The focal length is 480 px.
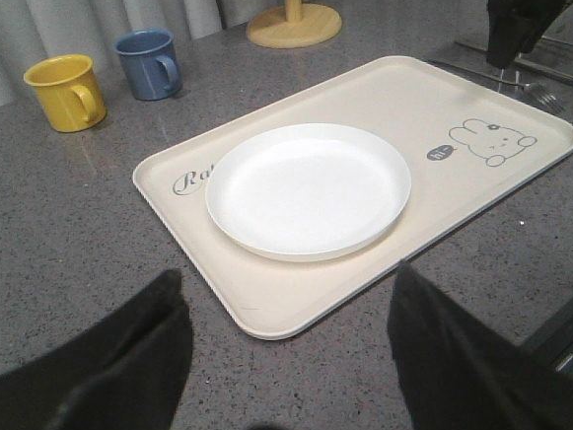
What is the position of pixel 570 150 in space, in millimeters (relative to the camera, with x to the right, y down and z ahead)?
(261, -59, 441)

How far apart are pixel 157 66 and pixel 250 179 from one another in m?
0.232

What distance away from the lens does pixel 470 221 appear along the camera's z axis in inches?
15.88

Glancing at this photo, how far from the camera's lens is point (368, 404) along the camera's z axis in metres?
0.300

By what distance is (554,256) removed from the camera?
36.6cm

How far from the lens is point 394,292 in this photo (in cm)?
11.4

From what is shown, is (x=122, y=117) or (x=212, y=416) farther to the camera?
(x=122, y=117)

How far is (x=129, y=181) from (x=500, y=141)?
37.6 centimetres

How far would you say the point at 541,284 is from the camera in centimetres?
34.9

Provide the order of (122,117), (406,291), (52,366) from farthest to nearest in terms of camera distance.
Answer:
1. (122,117)
2. (406,291)
3. (52,366)

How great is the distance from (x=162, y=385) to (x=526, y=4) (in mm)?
506

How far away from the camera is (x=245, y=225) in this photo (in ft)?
1.388

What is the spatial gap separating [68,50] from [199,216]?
0.402 meters

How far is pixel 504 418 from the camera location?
0.070 m

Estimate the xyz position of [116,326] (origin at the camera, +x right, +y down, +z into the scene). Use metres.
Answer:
(-0.029, 0.019, 0.085)

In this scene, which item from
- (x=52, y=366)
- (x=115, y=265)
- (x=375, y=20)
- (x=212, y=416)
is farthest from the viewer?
(x=375, y=20)

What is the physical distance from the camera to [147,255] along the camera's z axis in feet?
1.367

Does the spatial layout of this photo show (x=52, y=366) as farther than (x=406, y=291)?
No

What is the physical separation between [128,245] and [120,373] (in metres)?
0.370

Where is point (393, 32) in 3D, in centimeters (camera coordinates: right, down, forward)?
(15.9, -27.1, 70.6)

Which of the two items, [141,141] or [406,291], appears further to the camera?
[141,141]

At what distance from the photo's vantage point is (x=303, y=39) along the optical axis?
70.4 cm

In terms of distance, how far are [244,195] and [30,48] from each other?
1.428 feet
